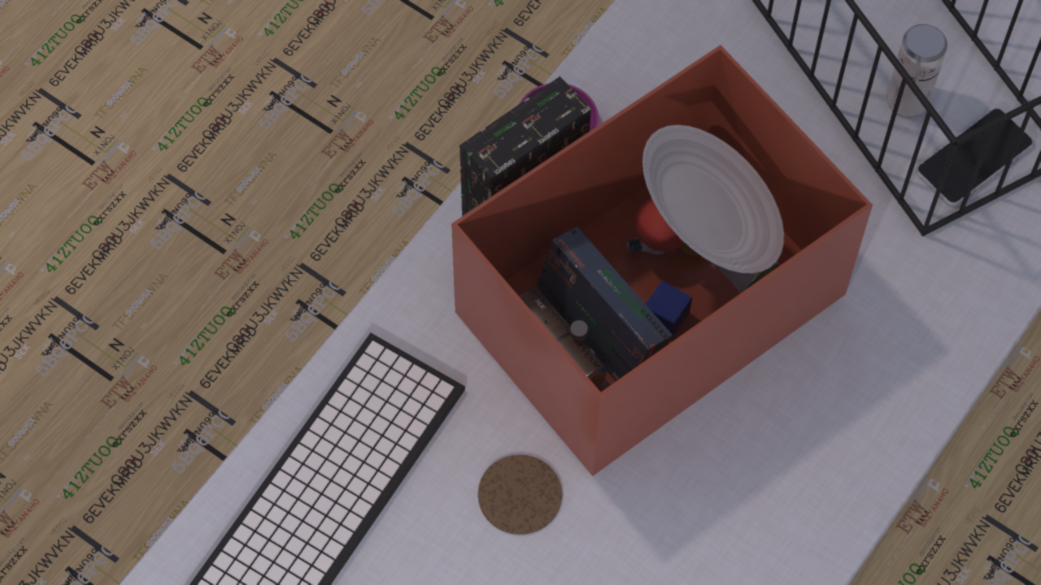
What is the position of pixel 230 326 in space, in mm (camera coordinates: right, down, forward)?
(-425, 49, 3341)

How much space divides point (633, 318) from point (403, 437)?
29.3 cm

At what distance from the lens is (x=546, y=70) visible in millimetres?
3542

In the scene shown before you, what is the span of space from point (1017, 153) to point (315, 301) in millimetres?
1100

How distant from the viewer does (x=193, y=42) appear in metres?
3.559

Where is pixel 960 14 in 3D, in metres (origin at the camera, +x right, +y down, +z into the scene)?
(0.553, -0.350, 2.861)

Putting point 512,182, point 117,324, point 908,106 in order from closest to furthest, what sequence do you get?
point 512,182 < point 908,106 < point 117,324

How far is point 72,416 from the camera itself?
3.275 meters

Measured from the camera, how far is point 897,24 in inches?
112.34

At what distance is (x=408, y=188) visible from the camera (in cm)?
344.6

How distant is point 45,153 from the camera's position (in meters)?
3.468

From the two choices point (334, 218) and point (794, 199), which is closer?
point (794, 199)

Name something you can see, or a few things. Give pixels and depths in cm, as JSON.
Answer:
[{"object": "coaster", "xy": [520, 494], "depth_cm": 256.4}, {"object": "keyboard", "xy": [336, 472], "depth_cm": 256.4}]

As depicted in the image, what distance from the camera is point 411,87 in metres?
3.526

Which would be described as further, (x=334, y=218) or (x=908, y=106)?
(x=334, y=218)

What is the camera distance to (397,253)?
133.70 inches

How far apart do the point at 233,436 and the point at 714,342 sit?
100.1cm

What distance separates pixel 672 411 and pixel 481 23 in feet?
3.803
